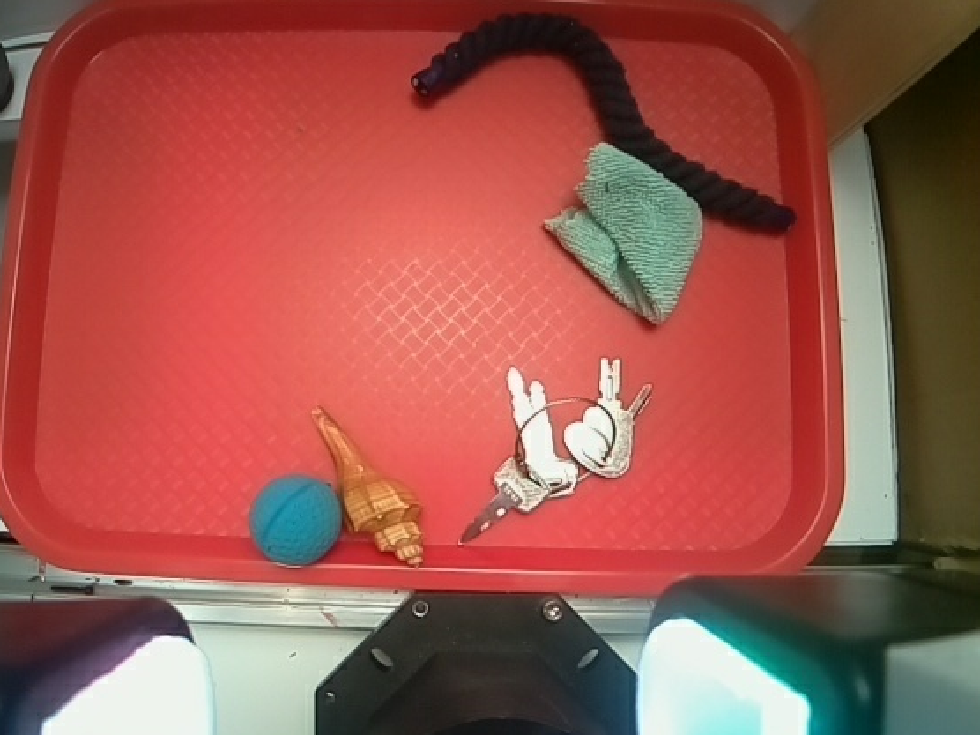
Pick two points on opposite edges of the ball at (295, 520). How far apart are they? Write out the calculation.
Actual size ≈ 4.2 cm
Endpoints: (249, 520), (341, 520)
Size in pixels = 341 − 249 = 92 px
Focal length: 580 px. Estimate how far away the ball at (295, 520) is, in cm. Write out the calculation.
Distance from the camera = focal length × actual size ÷ size in pixels = 580 × 4.2 ÷ 92 = 26.5 cm
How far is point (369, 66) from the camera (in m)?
0.308
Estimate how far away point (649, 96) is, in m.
0.301
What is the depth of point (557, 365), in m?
0.293
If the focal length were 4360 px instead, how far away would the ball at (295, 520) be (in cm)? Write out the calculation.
Distance from the camera = focal length × actual size ÷ size in pixels = 4360 × 4.2 ÷ 92 = 199.0 cm
